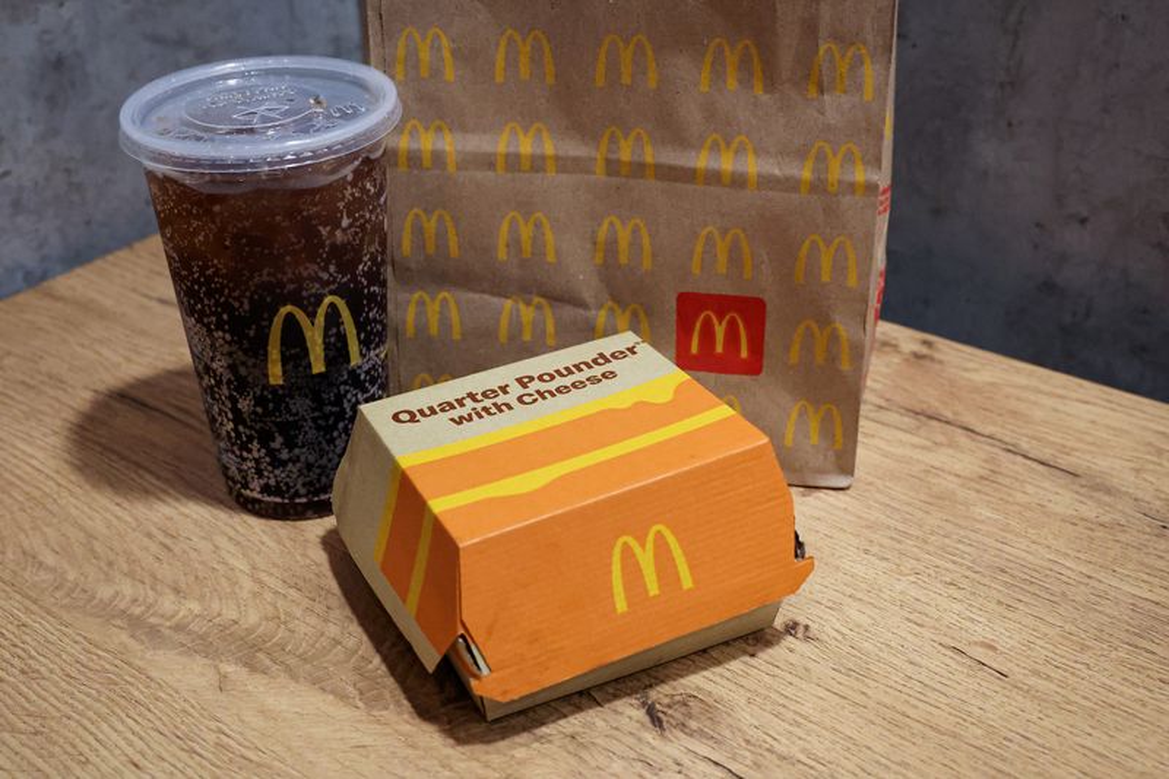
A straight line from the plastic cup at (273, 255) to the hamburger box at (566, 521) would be 13.7 cm long.
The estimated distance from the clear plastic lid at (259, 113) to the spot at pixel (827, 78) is 19.6 cm.
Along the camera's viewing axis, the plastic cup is 58.9 cm out.
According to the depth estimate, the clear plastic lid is 60.4 cm from the camera.
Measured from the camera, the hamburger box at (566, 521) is 54.6 cm away.
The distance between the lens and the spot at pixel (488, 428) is 58.6 cm.
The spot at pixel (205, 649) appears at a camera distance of 58.3 cm.
